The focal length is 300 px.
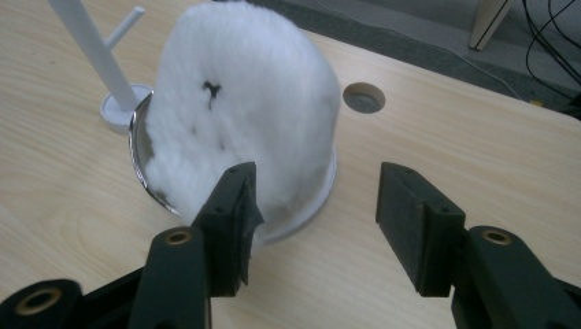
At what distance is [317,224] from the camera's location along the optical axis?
268 mm

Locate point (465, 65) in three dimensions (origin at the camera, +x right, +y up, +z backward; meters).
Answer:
(0.773, 0.437, -1.305)

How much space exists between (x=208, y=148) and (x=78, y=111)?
246 millimetres

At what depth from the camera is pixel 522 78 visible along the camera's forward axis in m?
1.27

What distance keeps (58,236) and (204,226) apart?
0.869 ft

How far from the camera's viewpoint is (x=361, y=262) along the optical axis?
0.25 m

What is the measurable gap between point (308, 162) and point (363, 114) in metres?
0.22

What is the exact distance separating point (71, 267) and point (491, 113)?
0.45 m

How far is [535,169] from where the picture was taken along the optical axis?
30.4cm

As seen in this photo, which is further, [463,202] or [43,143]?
[43,143]

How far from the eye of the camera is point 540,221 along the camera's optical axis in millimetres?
275

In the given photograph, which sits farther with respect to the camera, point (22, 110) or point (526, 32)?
point (526, 32)

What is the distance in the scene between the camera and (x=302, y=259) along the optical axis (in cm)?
25.2

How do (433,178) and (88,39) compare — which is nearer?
(88,39)

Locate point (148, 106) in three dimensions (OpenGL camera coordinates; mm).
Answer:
(-102, 42, -215)

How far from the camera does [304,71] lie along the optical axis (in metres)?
0.13

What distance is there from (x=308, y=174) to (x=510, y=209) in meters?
0.25

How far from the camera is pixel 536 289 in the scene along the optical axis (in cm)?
5.2

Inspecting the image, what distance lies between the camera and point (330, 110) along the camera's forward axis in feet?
0.45

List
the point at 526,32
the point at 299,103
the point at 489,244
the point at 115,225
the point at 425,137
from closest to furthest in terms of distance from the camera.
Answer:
the point at 489,244 < the point at 299,103 < the point at 115,225 < the point at 425,137 < the point at 526,32

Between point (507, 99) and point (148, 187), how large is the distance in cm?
39.7

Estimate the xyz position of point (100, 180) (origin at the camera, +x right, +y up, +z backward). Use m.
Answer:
(-0.183, -0.015, -0.286)

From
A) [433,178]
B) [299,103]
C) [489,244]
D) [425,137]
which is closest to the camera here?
[489,244]
